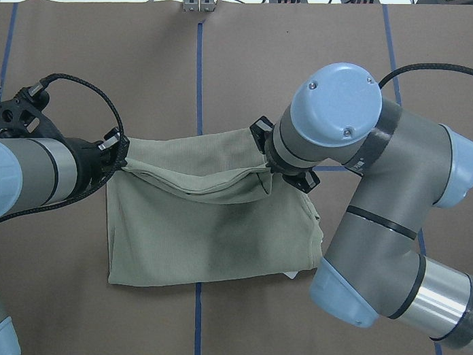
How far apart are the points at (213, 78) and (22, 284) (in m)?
0.54
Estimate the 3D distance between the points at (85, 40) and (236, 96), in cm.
34.2
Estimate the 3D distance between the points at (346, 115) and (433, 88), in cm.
65.7
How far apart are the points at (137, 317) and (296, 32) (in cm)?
68.5
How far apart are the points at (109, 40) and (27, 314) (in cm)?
58.5
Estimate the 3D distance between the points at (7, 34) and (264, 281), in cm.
74.7
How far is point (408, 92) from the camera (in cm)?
97.1
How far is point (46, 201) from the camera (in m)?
0.50
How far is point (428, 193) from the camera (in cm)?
46.6
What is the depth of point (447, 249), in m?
0.85
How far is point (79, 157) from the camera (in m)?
0.55
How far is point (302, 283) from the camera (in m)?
0.82
